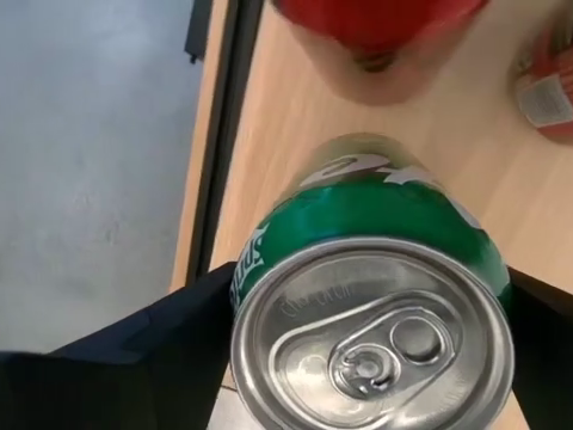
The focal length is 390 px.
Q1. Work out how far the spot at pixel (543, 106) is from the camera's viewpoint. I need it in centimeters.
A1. 14.2 cm

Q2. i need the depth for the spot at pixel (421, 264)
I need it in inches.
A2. 2.8 in

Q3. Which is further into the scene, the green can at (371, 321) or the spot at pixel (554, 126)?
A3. the spot at pixel (554, 126)

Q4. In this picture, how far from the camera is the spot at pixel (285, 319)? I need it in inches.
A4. 3.0 in

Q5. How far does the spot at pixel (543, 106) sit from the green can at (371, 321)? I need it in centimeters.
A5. 12.5 cm

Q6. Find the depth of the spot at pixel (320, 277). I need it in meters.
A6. 0.074 m

